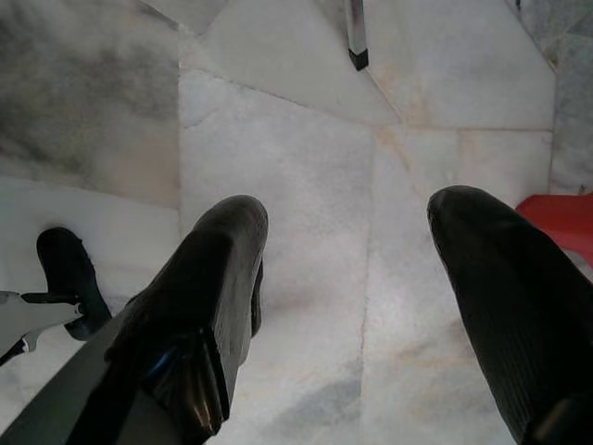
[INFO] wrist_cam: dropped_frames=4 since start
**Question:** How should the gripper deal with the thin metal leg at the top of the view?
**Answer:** Steer around it without bumping it, since it may be holding something up.

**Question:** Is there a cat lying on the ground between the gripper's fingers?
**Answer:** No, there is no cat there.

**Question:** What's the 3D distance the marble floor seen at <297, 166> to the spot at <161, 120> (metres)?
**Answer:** 0.239 m

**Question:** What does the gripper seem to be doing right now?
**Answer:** Moving with open, empty fingers

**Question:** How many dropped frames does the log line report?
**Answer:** 4 frames

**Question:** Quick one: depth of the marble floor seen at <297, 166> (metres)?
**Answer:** 0.647 m

